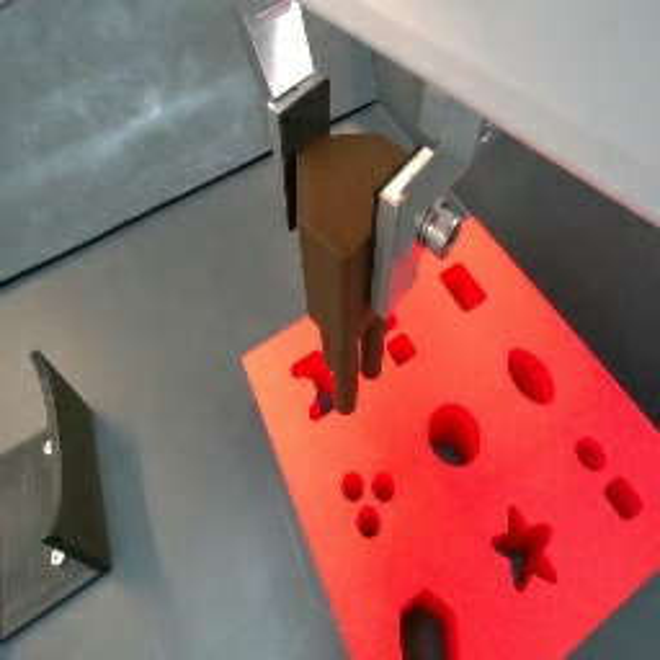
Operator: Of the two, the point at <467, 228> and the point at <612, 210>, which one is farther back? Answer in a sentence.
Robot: The point at <467, 228> sits farther back.
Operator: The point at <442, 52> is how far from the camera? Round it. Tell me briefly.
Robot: Looks like 3 inches.
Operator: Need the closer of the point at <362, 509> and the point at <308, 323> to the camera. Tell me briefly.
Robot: the point at <362, 509>
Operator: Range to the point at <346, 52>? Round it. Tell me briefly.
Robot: Approximately 21 inches.
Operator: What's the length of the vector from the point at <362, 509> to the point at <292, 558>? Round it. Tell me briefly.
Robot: Straight line: 3 inches.
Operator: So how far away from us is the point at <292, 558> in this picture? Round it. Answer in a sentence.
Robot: The depth is 12 inches.
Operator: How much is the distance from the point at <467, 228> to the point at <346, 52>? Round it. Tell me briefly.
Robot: Best guess: 11 inches.
